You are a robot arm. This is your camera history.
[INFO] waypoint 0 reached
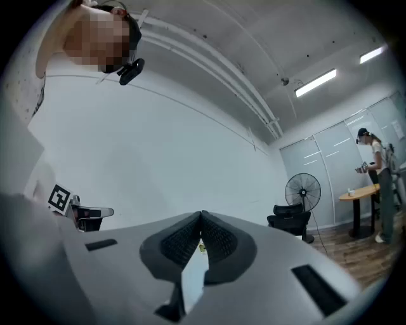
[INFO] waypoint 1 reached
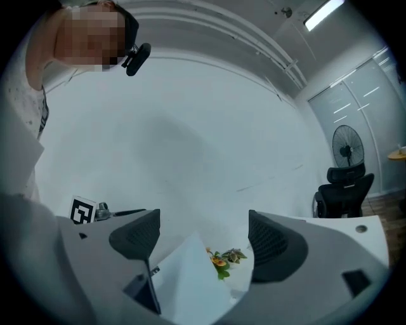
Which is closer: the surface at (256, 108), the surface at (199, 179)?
surface at (199, 179)
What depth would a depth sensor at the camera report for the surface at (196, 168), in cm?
39
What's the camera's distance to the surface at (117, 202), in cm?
26
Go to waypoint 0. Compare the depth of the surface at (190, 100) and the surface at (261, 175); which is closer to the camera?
surface at (190, 100)
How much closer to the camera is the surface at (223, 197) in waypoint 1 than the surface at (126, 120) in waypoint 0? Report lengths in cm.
16
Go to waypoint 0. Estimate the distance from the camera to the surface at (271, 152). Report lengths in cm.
254
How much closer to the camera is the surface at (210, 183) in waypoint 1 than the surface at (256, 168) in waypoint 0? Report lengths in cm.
116
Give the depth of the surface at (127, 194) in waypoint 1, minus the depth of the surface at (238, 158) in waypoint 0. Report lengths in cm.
-98
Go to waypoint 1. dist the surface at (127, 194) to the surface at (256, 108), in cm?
101
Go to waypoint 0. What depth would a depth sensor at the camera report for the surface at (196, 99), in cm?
116
